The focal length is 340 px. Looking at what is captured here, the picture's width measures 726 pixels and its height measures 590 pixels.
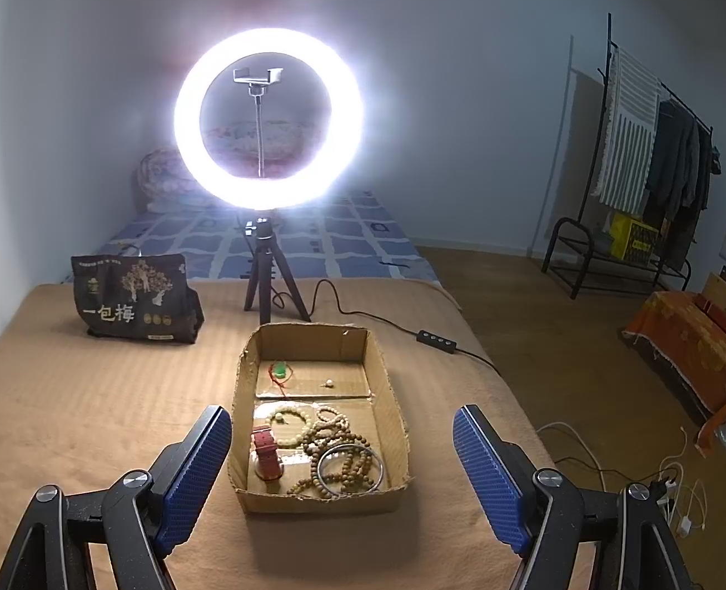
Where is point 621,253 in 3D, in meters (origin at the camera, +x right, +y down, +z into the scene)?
(1.579, -0.278, 1.640)

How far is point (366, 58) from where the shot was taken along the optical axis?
1.396m

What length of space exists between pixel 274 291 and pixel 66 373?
1.420 feet

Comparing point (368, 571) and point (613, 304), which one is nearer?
point (368, 571)

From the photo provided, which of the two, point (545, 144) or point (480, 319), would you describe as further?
point (545, 144)

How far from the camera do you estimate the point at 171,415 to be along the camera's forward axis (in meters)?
0.371

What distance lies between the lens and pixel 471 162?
1758mm

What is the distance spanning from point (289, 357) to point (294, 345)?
0.021 meters

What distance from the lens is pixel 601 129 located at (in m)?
1.324

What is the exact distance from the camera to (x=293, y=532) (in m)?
0.272

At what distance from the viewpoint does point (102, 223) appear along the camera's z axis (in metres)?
0.856

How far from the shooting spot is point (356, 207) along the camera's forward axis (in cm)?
138.1

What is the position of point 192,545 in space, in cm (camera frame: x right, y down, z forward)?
(-16.3, 24.1, 23.5)

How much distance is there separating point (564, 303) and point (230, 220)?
5.232 ft

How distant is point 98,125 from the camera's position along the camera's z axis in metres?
0.725

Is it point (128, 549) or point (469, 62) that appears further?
point (469, 62)

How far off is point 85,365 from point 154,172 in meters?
0.891

